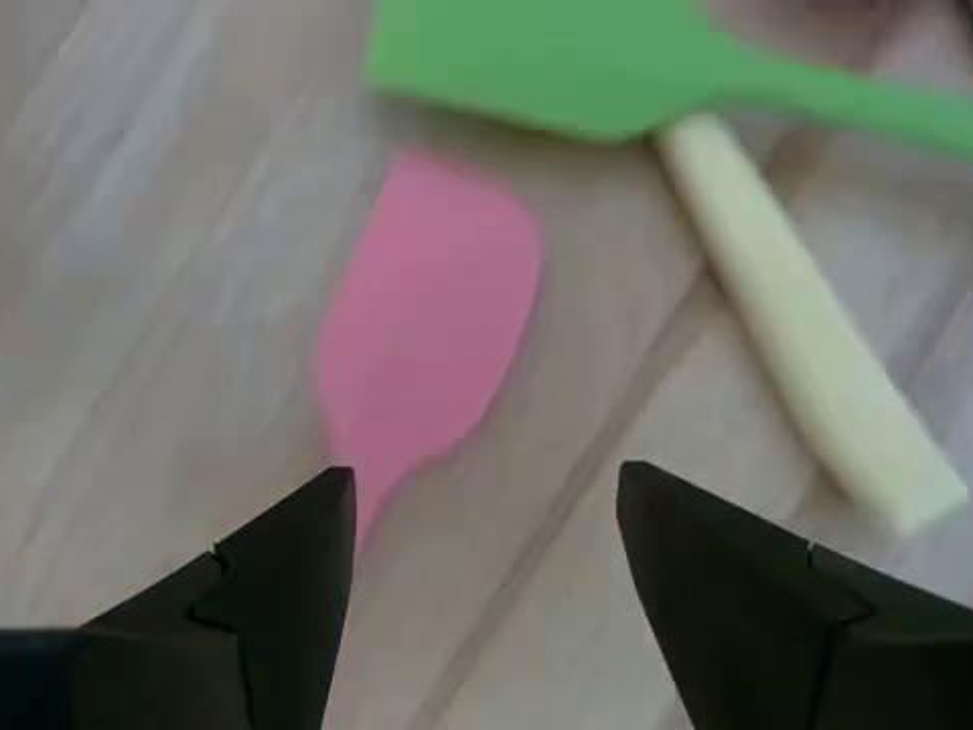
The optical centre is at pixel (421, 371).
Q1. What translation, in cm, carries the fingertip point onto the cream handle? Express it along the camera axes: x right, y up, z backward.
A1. [6.5, 2.4, -1.8]

